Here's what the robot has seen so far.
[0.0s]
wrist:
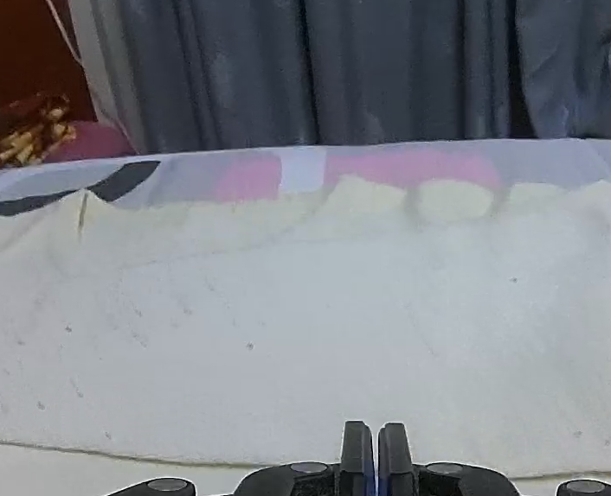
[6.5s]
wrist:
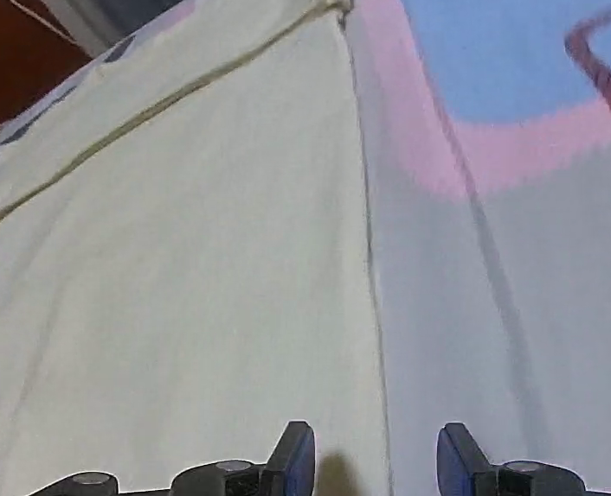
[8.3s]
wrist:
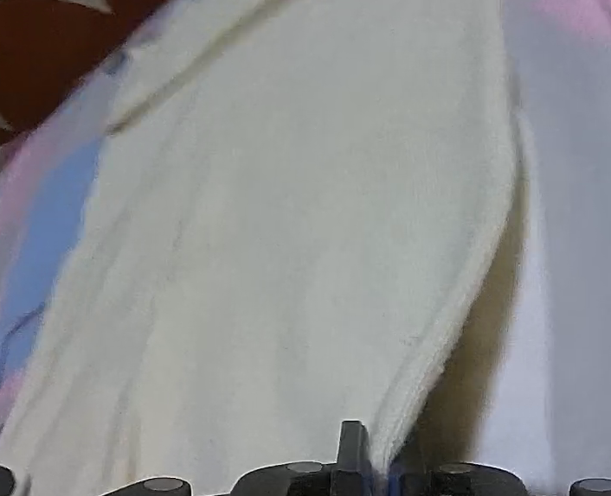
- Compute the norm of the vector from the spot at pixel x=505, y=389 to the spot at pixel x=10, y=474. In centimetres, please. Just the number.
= 27
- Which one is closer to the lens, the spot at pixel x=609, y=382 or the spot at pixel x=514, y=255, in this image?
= spot at pixel x=609, y=382
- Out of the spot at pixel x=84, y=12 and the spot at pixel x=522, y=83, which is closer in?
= spot at pixel x=522, y=83
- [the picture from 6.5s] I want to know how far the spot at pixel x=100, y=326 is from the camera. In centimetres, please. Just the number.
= 35
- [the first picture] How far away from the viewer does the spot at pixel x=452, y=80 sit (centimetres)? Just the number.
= 117
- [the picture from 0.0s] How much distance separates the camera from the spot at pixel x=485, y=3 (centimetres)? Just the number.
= 106
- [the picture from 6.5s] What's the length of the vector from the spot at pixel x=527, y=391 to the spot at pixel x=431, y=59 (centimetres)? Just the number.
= 20
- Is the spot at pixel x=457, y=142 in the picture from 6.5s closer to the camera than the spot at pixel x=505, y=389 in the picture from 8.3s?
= no
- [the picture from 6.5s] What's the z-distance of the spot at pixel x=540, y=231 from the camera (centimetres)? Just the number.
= 23
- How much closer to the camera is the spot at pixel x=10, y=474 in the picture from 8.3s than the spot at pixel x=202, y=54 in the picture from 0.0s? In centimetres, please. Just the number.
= 85
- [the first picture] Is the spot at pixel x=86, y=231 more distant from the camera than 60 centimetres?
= no
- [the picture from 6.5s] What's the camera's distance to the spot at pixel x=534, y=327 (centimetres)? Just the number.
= 20
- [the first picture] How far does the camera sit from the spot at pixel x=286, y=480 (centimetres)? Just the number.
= 10
